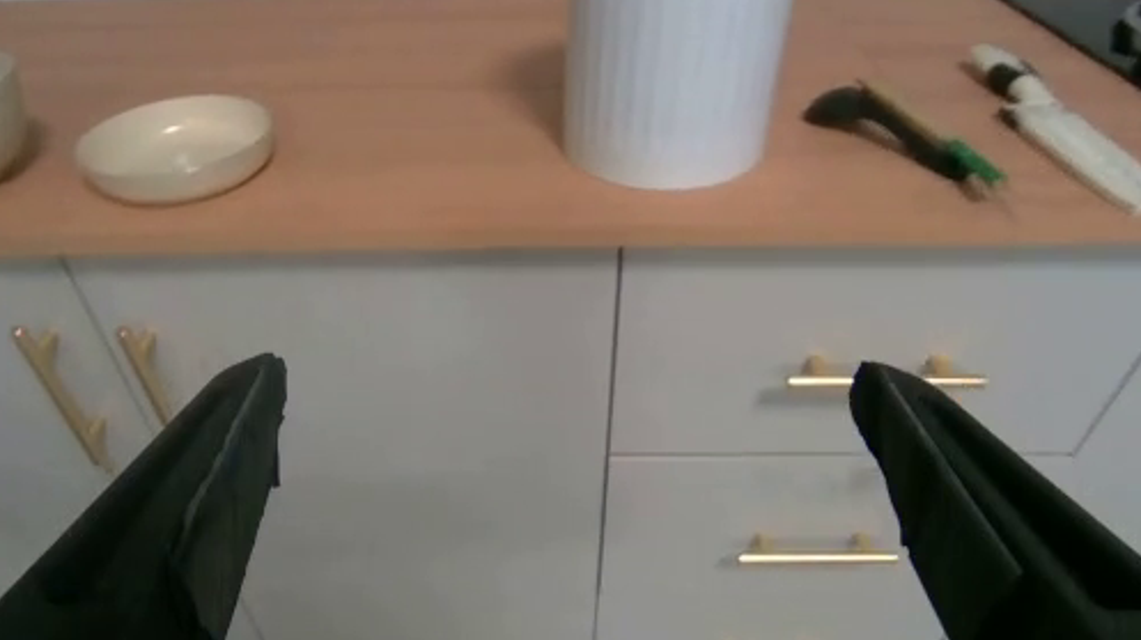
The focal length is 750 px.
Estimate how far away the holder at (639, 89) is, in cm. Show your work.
Actual size ~ 13.1 cm
Edge pixels: (565, 89), (774, 89)
Size in the image = 774 - 565 = 209 px
Distance from the camera = focal length * actual size / size in the image = 750 * 13.1 / 209 = 47.0 cm
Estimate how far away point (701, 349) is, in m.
0.54
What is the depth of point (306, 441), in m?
0.63
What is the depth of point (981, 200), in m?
0.47
